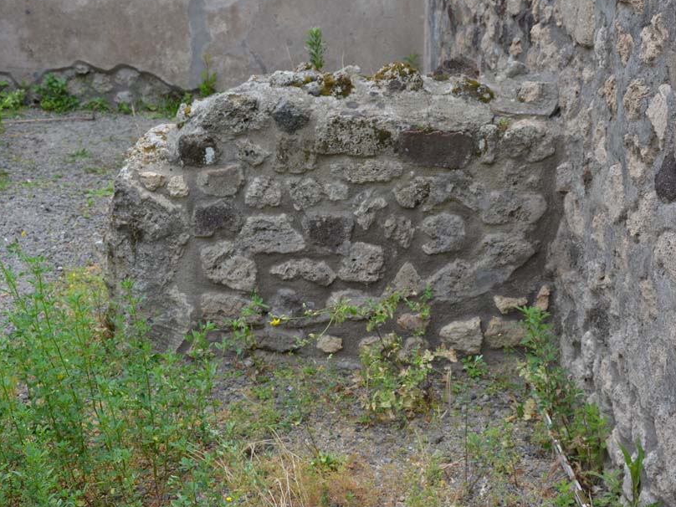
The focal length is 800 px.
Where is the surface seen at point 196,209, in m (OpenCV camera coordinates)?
(-0.57, -0.18, 3.22)

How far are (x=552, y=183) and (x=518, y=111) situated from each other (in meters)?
0.31

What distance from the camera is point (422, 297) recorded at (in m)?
3.24

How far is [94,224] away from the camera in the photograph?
4692 millimetres

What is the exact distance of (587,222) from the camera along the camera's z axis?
2842mm

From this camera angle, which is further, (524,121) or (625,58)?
(524,121)

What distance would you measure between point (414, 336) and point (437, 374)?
0.62ft

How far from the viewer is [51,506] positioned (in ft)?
6.96

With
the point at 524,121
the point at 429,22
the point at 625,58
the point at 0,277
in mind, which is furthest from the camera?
the point at 429,22

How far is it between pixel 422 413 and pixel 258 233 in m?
0.97

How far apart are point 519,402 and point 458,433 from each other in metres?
0.31

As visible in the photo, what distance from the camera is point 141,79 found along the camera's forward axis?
6818 millimetres

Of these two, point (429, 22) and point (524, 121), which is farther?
point (429, 22)

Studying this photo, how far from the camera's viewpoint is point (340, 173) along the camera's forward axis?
10.3 feet

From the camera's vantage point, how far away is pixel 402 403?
299cm

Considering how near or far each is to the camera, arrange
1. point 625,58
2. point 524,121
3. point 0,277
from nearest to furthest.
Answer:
point 625,58 → point 524,121 → point 0,277

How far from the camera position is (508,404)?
309 centimetres

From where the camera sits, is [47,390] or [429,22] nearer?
[47,390]

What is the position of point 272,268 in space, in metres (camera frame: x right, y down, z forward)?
(-0.27, 0.06, 3.28)

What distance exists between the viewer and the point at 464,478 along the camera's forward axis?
264cm

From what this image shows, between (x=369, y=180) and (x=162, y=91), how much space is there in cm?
419

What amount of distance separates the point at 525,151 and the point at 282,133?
0.94 meters

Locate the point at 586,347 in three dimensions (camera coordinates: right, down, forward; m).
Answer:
(0.87, 0.33, 2.80)
